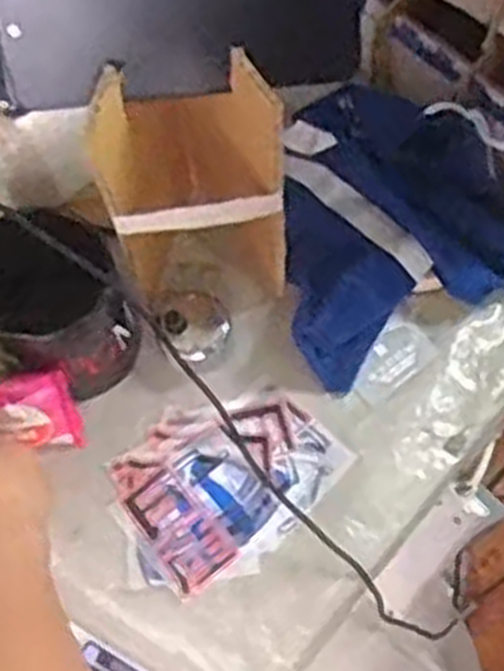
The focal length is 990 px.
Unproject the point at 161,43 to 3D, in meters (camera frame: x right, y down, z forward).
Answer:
(-0.042, -0.138, 0.497)

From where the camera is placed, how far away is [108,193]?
0.52 metres

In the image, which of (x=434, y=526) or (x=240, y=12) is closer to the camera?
(x=240, y=12)

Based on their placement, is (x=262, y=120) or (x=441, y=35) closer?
(x=262, y=120)

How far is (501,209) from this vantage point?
63.0cm

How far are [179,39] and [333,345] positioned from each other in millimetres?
209

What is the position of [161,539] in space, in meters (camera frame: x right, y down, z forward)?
(-0.054, 0.122, 0.589)

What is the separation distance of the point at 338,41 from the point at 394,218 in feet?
0.50

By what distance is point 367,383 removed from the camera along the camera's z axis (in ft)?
2.04

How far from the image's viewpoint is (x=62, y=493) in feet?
1.98

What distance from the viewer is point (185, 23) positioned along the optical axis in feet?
1.62

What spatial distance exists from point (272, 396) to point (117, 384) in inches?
3.82

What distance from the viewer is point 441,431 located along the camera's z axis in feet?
1.97

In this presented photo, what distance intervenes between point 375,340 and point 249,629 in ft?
0.65

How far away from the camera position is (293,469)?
1.980ft

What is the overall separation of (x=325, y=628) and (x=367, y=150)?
0.29 metres

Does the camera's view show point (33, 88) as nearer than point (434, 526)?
Yes

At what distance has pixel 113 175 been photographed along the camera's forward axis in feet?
1.68

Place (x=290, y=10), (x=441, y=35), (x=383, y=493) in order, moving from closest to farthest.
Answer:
(x=290, y=10) → (x=383, y=493) → (x=441, y=35)

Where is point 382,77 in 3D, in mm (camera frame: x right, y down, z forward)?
(90, -176, 695)

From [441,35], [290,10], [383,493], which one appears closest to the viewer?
[290,10]

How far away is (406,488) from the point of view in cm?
58.6

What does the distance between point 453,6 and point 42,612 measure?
0.45 meters
